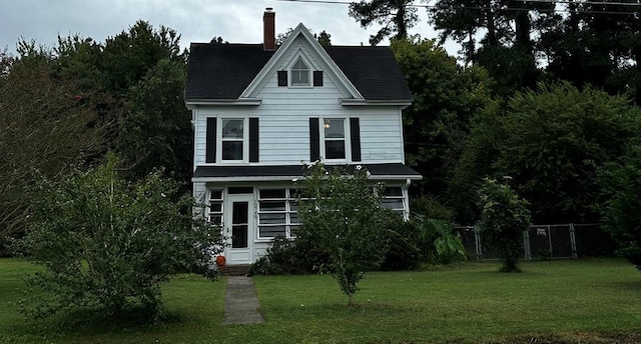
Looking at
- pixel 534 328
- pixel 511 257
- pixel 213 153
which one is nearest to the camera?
pixel 534 328

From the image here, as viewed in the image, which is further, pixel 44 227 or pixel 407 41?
pixel 407 41

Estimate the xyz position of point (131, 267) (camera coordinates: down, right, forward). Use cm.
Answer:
(134, -265, 755)

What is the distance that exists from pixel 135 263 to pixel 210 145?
484 inches

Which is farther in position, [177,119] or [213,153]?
[177,119]

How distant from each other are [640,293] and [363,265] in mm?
5516

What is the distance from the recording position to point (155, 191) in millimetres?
8391

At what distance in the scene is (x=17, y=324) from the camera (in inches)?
331

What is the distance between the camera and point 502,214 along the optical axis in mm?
15516

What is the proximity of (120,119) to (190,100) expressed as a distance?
10.2 m

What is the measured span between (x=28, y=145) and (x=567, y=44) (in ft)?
99.3

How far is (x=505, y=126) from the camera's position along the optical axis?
78.9 ft

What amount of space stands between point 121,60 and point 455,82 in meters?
22.7

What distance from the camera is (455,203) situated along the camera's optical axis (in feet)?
87.5

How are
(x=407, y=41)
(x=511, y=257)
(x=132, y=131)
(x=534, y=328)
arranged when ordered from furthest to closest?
(x=407, y=41)
(x=132, y=131)
(x=511, y=257)
(x=534, y=328)

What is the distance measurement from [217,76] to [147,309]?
1419 centimetres

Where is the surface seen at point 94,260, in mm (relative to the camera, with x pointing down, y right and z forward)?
(1272, -3241, 7715)

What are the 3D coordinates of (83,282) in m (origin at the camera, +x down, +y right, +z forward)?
(1.57, -3.35, 7.61)

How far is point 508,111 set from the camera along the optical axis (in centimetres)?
2639

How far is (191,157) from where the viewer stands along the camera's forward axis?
101 feet

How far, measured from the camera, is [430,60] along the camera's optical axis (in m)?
32.8

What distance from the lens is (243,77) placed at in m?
21.2

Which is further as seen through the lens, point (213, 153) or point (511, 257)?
point (213, 153)
